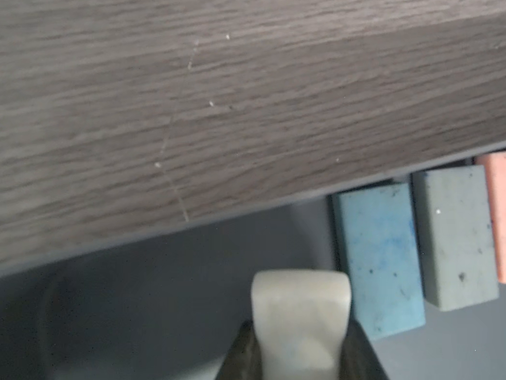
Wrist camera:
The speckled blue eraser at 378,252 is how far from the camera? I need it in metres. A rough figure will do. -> roughly 0.10 m
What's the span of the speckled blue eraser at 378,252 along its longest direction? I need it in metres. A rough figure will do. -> roughly 0.04 m
